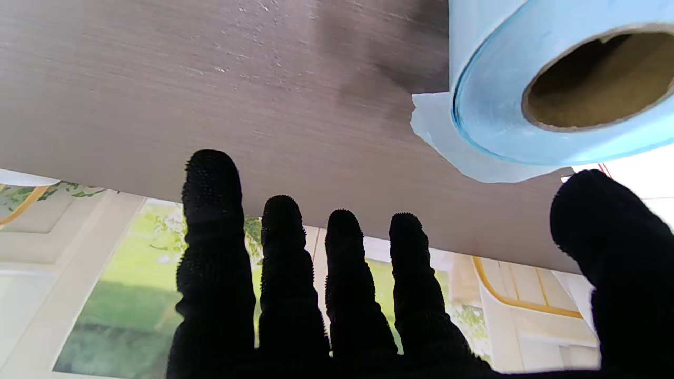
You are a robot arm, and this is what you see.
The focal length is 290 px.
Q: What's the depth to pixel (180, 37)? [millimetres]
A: Depth: 158 mm.
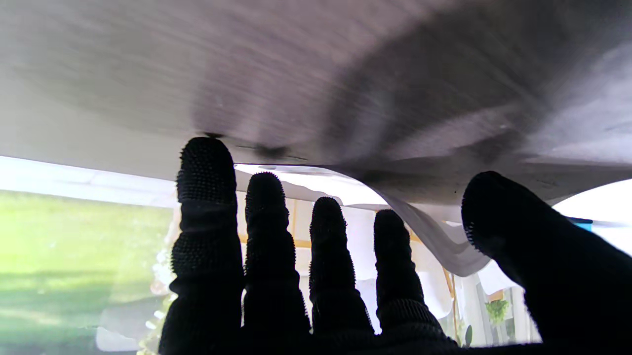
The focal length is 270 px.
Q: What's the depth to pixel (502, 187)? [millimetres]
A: Depth: 69 mm.
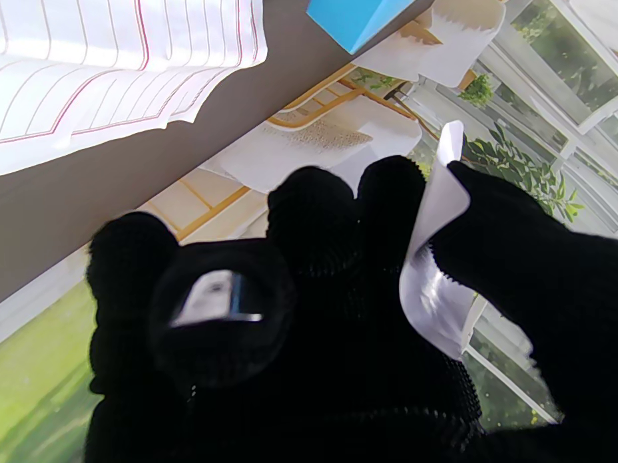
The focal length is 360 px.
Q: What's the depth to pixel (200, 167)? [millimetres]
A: Depth: 529 mm.
